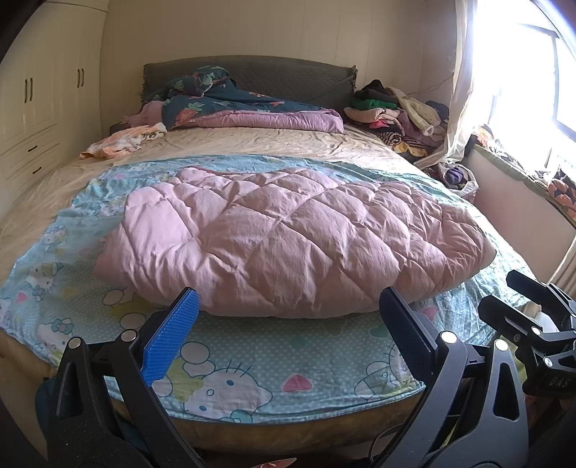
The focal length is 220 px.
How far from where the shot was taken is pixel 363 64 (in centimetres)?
186.6

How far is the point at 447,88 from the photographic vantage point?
4.723 ft

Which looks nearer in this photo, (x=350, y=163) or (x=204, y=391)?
(x=204, y=391)

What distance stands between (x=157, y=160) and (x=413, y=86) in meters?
2.887

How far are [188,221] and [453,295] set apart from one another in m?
0.431

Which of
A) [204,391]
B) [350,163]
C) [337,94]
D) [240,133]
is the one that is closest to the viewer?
[204,391]

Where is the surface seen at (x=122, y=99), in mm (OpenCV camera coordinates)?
(-1833, -1441, 1613)

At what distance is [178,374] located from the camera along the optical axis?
178 mm

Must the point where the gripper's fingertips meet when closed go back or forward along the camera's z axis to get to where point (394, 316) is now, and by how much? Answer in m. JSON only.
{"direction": "back", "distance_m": 0.041}

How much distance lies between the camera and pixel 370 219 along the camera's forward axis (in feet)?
0.883

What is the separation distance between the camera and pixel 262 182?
335mm

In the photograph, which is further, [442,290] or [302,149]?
[302,149]

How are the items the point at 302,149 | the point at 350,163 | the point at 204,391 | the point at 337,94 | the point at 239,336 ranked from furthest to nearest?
the point at 337,94, the point at 302,149, the point at 350,163, the point at 239,336, the point at 204,391

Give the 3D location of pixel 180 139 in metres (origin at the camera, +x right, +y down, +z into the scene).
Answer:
(-0.546, -0.454, 0.967)

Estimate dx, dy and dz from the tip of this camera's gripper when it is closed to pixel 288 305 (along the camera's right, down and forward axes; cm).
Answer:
(0.1, 3.8, 7.3)

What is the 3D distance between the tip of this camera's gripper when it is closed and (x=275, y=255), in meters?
0.077

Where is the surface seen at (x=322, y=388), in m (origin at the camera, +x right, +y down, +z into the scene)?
(0.038, 0.173, 0.194)

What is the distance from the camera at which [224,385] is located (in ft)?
0.594

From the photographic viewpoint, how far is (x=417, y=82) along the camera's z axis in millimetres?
1982

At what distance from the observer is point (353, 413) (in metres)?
0.172

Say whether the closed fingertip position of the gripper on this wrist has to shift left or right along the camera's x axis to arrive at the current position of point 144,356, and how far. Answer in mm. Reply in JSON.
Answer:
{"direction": "left", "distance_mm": 50}

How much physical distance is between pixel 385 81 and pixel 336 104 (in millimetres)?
841

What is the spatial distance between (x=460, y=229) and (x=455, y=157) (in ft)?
6.083

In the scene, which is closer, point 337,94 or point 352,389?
point 352,389

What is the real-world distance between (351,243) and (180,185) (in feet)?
0.838

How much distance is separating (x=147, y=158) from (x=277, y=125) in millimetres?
822

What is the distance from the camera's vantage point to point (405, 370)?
0.206m
